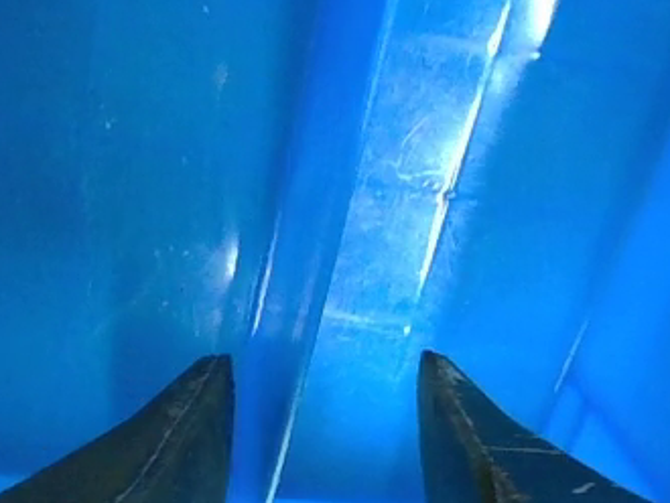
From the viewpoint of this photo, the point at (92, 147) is 0.163 m away.
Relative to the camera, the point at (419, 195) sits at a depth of 0.176 m.
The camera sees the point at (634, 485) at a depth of 0.170 m.
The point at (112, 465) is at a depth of 0.091 m.
